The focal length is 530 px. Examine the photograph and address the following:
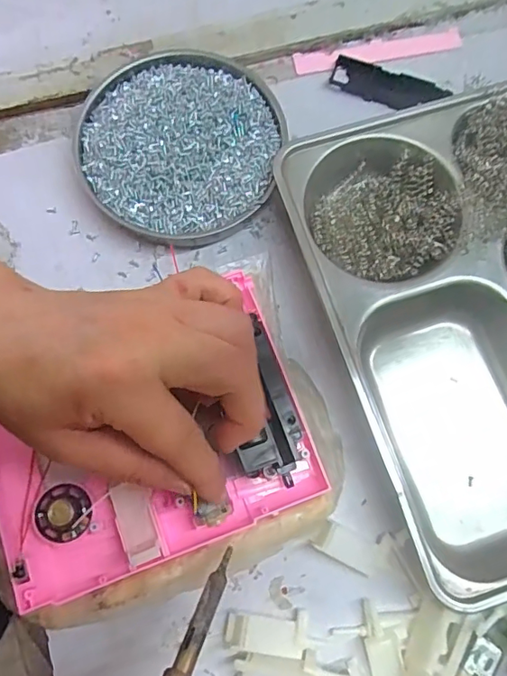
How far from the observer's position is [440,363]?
335 mm

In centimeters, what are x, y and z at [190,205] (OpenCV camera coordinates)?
(-4.0, -8.5, 34.1)

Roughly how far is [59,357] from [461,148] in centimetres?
27.7

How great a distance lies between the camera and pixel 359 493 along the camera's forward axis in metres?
0.315

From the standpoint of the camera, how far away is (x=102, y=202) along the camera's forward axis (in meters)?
0.338

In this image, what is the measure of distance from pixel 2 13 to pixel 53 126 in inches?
3.93

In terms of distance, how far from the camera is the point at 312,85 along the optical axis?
385 mm

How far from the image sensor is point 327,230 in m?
0.332

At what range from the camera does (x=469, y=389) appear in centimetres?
33.3

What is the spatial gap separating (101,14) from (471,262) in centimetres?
31.5

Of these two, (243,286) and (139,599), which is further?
(243,286)

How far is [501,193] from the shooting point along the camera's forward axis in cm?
32.0

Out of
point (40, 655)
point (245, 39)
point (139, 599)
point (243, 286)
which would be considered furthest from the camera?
point (245, 39)

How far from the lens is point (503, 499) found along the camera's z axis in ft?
1.025

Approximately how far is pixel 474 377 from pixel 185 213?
21.1 centimetres

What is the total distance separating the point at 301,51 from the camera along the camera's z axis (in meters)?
0.389

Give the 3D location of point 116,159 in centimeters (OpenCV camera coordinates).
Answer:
(-8.7, -11.5, 34.0)

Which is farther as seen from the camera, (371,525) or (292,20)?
(292,20)

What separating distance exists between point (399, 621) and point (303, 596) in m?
0.054

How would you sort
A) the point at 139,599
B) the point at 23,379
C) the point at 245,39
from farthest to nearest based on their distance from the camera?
the point at 245,39, the point at 139,599, the point at 23,379

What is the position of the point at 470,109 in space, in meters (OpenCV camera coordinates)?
(0.140, -0.148, 0.343)

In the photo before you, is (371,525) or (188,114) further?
(188,114)

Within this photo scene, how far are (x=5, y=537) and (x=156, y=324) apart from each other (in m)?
0.141
